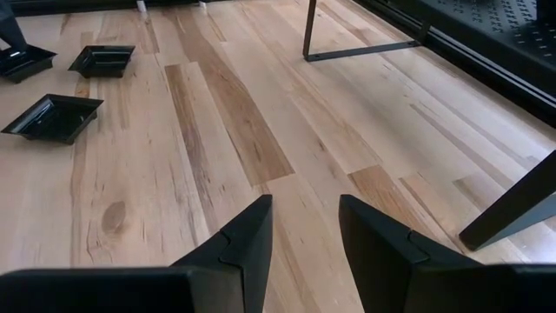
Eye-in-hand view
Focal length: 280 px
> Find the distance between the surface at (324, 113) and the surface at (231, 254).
280 mm
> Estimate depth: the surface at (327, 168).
269 mm
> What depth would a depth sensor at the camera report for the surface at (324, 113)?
326 mm
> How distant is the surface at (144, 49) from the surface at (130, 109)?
140 mm
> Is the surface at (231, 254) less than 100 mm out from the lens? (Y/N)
Y
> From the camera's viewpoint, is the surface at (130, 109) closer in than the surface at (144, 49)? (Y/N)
Y
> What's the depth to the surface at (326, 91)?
357 mm
